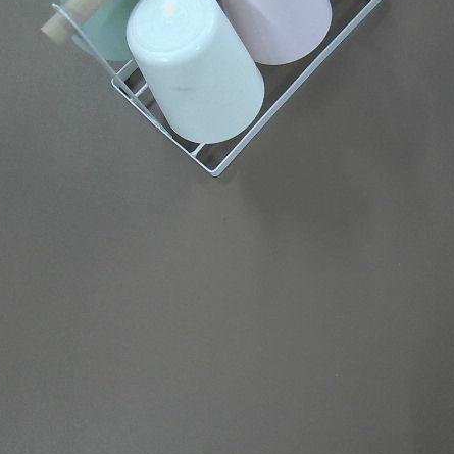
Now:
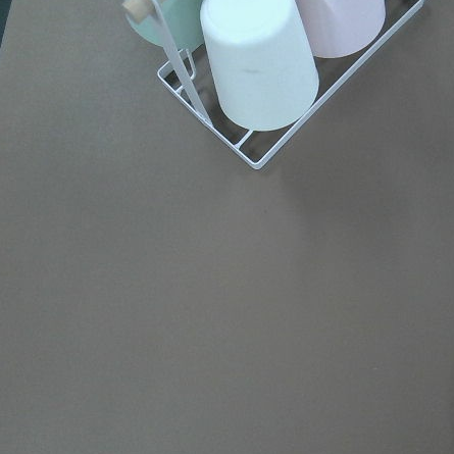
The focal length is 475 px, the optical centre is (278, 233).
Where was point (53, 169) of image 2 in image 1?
[12, 183]
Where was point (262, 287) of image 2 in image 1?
[223, 296]
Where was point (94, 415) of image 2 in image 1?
[61, 427]
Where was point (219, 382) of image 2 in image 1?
[182, 392]
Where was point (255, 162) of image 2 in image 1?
[212, 170]
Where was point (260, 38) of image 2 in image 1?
[187, 56]
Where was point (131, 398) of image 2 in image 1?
[96, 410]
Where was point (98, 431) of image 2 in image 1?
[65, 442]
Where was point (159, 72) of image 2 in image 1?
[114, 80]
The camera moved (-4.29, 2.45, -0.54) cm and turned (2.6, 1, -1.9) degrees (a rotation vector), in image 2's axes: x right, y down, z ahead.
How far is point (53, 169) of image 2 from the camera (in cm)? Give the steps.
In image 1: (12, 183)
Lens distortion: small
Corrected for the turn = (12, 183) rotated by (-2.6, -1, 1.9) degrees = (4, 195)
Parallax in x = 4 - 53 = -49 px
Pixels from centre = 4 - 278 = -274 px
Depth = (focal length * move right - pixels from centre * move ahead) / parallax = (475 * (-4.29) - (-274) * (-0.54)) / (-49) = (-2037.75 - 147.96) / (-49) = -2185.71 / (-49) = 44.6 cm
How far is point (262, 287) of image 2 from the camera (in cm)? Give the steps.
In image 1: (223, 296)
Lens distortion: small
Corrected for the turn = (223, 296) rotated by (-2.6, -1, 1.9) degrees = (212, 316)
Parallax in x = 212 - 262 = -50 px
Pixels from centre = 212 - 278 = -66 px
Depth = (focal length * move right - pixels from centre * move ahead) / parallax = (475 * (-4.29) - (-66) * (-0.54)) / (-50) = (-2037.75 - 35.64) / (-50) = -2073.39 / (-50) = 41.5 cm
